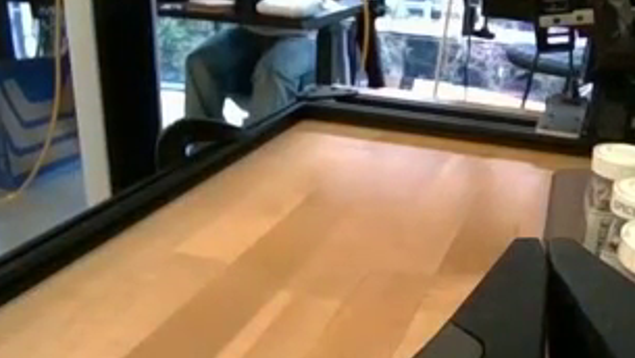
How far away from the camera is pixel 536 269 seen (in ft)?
0.283

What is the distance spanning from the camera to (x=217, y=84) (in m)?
2.735

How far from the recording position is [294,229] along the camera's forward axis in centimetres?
55.2

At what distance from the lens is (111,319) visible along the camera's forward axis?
0.444 meters

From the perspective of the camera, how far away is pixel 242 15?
2137 mm

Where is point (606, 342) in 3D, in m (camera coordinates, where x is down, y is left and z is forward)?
(0.017, -0.030, 0.066)

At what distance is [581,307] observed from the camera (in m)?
0.076

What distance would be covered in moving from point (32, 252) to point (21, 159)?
257.3cm

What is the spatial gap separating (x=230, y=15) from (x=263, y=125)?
1.477m

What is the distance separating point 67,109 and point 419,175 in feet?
8.252

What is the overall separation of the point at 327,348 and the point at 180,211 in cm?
22.6

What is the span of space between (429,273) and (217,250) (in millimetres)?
157

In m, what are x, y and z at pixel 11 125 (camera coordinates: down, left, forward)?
(-0.206, 1.130, 2.839)

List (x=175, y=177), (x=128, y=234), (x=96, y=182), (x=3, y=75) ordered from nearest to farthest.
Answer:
(x=128, y=234) < (x=175, y=177) < (x=96, y=182) < (x=3, y=75)

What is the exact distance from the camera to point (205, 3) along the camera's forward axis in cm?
220.3

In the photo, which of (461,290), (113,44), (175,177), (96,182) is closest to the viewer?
(461,290)

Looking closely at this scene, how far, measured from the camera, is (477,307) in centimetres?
7.7

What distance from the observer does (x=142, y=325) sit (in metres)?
0.437

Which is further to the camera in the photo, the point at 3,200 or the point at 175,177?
the point at 3,200

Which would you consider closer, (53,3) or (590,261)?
(590,261)

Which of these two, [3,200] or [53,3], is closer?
[53,3]

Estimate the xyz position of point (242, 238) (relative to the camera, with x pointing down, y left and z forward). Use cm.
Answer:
(4.5, 5.4, 53.9)

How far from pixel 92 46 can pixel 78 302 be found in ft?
3.468
